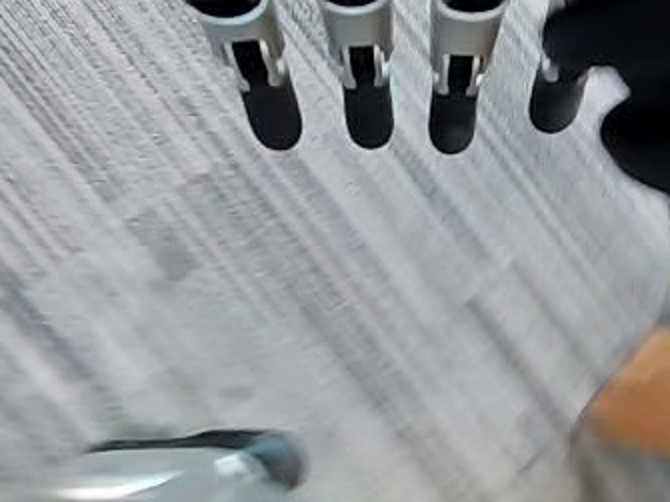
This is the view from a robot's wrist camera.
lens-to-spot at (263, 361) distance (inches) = 22.5
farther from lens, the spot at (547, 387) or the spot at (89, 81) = spot at (547, 387)
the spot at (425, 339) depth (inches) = 24.0
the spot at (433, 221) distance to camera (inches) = 24.3
